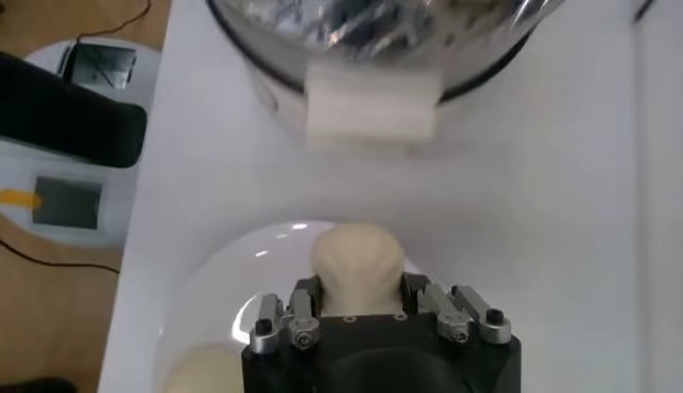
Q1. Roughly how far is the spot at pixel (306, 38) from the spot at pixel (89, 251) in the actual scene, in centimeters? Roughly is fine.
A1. 121 centimeters

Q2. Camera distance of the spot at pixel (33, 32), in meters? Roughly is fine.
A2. 1.20 meters

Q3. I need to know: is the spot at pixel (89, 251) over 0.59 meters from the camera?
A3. Yes

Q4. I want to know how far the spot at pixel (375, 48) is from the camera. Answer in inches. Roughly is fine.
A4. 8 inches

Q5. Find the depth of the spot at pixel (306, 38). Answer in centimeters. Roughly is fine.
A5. 20 centimeters

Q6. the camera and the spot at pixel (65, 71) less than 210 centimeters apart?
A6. Yes

